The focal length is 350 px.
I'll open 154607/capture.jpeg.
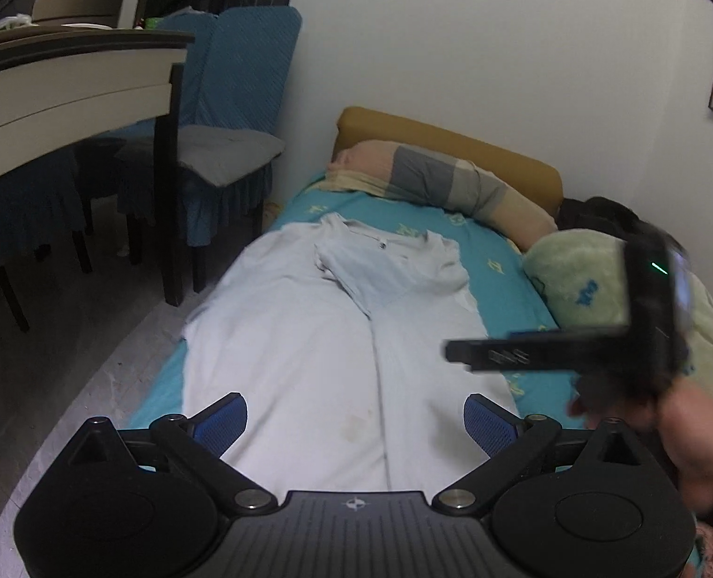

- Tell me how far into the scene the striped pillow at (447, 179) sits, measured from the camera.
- 86.0 centimeters.
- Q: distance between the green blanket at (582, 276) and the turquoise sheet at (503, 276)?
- 17.1 centimeters.
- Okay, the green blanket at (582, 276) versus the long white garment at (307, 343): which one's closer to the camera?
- The long white garment.
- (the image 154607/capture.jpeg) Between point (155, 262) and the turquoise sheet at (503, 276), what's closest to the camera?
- The turquoise sheet at (503, 276).
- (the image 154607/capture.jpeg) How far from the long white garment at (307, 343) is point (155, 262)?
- 99.1 centimeters.
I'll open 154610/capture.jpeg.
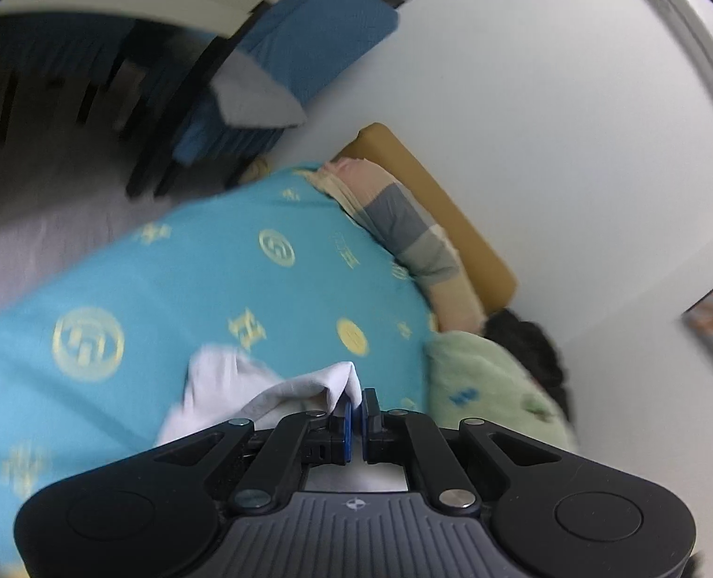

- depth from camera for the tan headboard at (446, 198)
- 120.7 centimeters.
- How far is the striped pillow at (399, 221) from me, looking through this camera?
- 93.2 centimeters.
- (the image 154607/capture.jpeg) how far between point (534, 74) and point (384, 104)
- 57.7 centimeters.
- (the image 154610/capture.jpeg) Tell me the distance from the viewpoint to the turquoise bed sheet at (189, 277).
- 42.3 centimeters.
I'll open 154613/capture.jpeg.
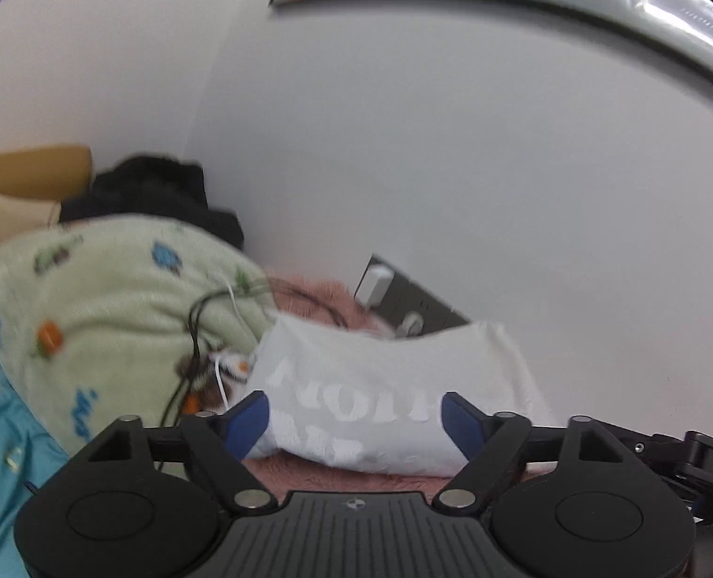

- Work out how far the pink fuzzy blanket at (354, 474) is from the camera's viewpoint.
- 24.5 centimeters.
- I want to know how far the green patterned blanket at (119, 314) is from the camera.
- 30.6 centimeters.
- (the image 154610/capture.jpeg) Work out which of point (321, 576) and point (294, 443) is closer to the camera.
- Point (321, 576).
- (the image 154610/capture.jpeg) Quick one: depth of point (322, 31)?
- 97.7 centimeters.
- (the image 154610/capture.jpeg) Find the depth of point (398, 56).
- 111.8 centimeters.
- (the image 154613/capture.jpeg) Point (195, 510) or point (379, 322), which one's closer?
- Point (195, 510).
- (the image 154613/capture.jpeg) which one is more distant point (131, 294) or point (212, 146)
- Point (212, 146).
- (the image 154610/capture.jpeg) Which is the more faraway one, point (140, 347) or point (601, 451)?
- Point (601, 451).
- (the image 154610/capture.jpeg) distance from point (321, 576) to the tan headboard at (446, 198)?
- 127.1 centimeters.
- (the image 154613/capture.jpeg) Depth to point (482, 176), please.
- 47.4 centimeters.
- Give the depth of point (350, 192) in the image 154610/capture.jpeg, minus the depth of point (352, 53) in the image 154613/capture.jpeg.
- 27.9 centimeters.
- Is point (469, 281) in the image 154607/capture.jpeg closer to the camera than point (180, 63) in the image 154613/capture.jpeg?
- Yes.
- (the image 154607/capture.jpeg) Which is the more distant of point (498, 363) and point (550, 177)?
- Point (550, 177).
